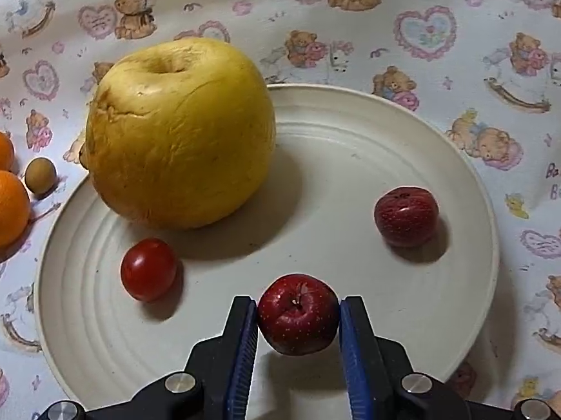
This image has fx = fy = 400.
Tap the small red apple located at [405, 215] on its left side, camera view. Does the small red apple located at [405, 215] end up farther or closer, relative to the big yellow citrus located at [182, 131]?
farther
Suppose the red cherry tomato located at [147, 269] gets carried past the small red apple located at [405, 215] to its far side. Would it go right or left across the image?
right
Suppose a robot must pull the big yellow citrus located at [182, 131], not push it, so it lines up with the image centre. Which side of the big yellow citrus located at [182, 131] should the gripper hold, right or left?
right
